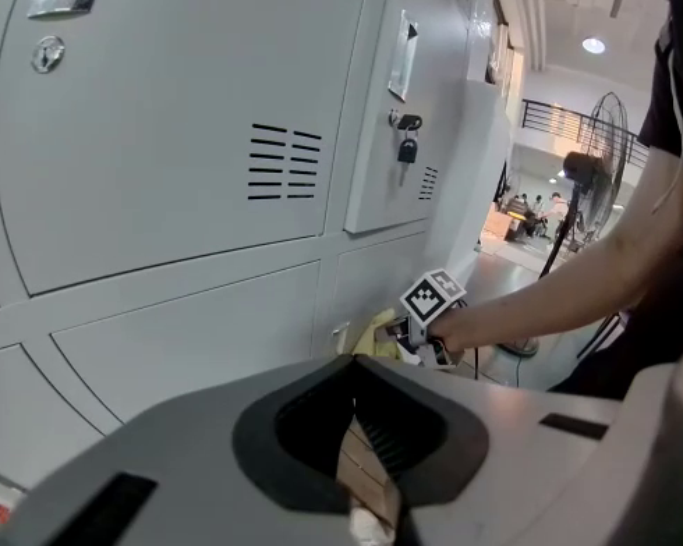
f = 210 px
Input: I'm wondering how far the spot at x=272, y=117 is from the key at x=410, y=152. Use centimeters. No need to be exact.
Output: Best guess: 14 cm.
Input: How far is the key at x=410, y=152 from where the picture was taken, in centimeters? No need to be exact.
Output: Roughly 19 cm from the viewpoint.
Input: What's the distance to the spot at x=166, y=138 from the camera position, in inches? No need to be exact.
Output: Around 4 in.
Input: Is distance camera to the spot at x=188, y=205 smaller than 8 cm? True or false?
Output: False
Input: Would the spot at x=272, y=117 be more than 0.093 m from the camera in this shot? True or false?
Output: True
